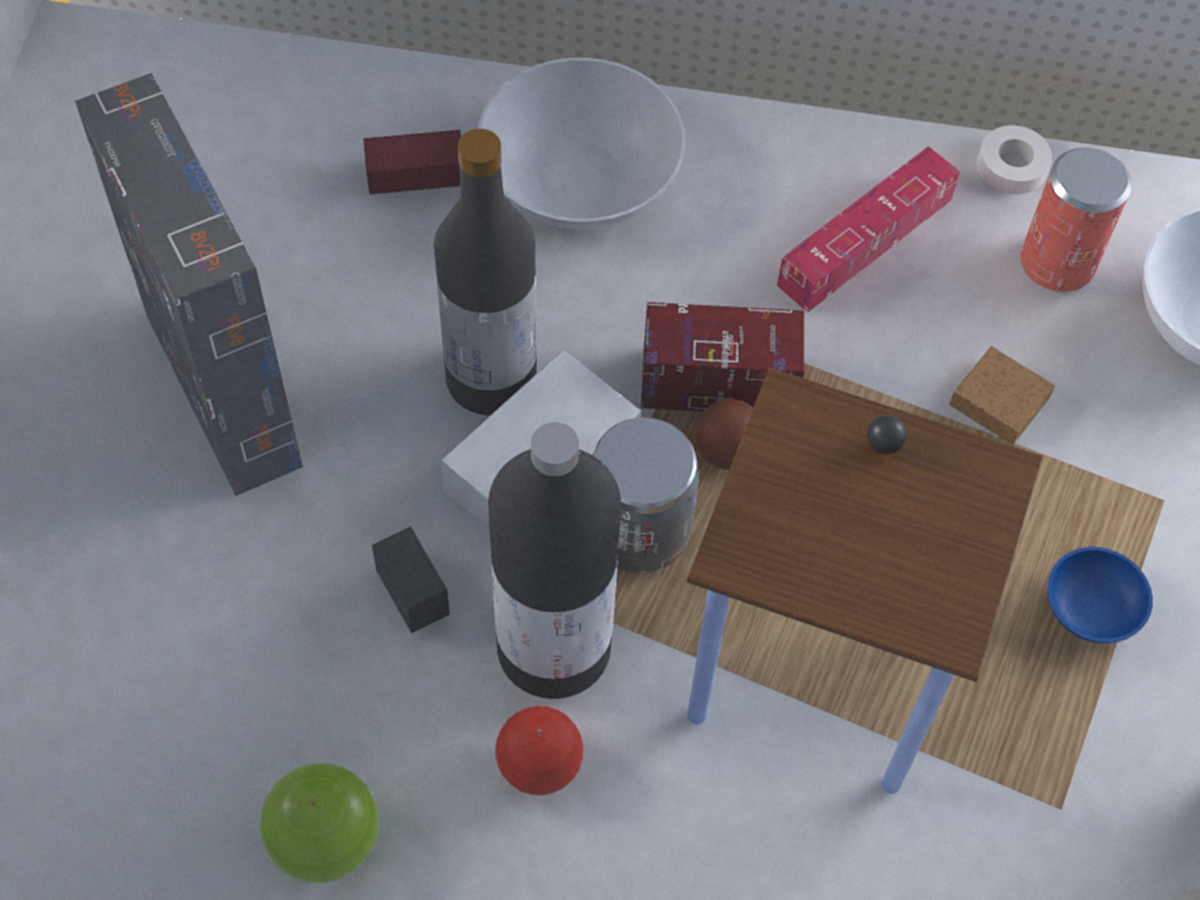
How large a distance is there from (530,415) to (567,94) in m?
0.350

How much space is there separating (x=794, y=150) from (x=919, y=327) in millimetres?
212

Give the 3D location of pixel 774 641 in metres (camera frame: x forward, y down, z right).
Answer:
(1.439, 0.148, 0.134)

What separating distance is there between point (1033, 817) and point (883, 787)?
0.367ft

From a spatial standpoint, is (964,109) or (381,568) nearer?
(381,568)

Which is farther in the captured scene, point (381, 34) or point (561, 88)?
point (381, 34)

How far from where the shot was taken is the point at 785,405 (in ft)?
4.090

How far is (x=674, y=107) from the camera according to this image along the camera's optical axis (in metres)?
1.626

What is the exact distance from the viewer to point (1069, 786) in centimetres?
138.7

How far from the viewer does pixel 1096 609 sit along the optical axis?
4.772 ft

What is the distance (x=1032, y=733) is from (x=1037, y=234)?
429 mm

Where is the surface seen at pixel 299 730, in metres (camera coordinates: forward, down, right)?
(1.394, 0.209, -0.224)

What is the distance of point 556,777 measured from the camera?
133.5 centimetres

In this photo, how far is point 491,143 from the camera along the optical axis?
1.293 metres

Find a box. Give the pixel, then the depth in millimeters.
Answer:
(867, 229), 1584 millimeters

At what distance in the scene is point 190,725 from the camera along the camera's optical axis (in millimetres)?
1394

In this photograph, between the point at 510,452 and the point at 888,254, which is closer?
the point at 510,452

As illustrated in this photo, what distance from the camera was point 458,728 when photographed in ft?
4.587
